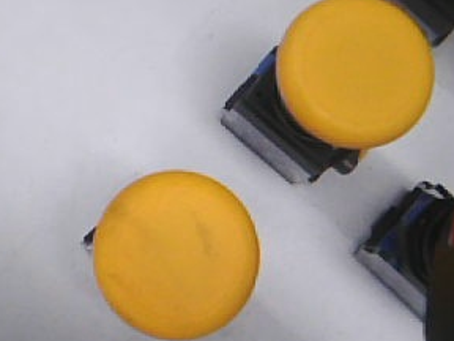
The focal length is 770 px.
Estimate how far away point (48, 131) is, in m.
0.251
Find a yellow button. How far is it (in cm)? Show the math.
Pixel: (177, 242)
Edge pixels: (176, 171), (176, 338)
Apparent span = 338 − 171 = 167 px
Actual span ≈ 3.7 cm
Distance = focal length × actual span / apparent span = 770 × 3.7 / 167 = 17.1 cm
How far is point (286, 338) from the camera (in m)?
0.245
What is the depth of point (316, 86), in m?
0.183
